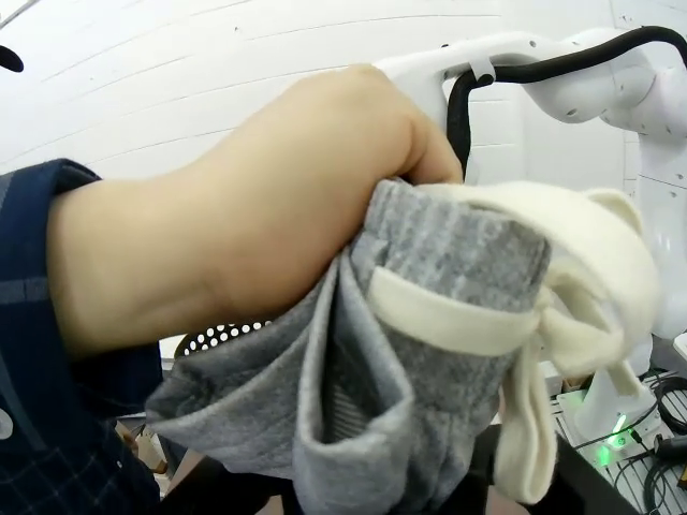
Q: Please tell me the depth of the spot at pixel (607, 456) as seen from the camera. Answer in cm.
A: 56.3 centimetres
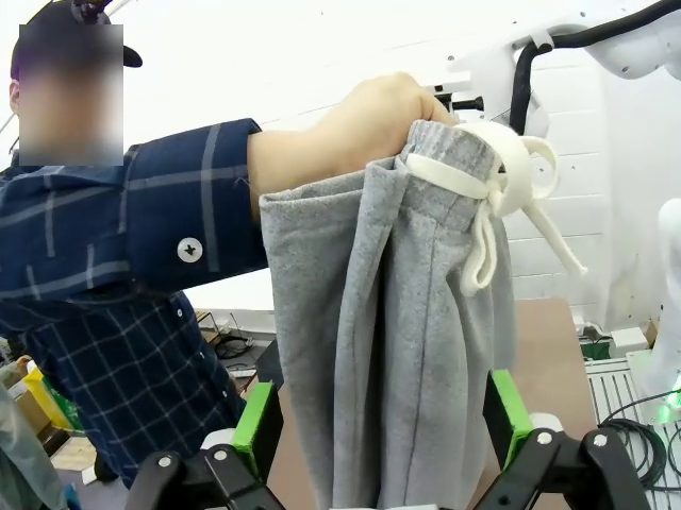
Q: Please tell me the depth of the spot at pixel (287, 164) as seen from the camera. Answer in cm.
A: 18.9 centimetres
